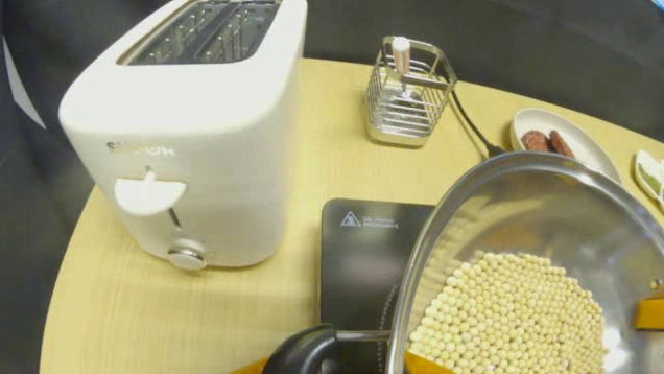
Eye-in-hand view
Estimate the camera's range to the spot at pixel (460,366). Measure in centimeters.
15.5 cm
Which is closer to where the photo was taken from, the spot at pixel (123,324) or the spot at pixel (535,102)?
the spot at pixel (123,324)
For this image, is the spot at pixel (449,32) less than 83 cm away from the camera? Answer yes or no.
yes
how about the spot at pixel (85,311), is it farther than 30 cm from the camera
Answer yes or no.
no
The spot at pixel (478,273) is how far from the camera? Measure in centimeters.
19.7 cm
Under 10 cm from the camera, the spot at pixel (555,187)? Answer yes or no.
no
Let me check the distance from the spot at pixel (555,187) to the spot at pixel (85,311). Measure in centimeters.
36.0 cm
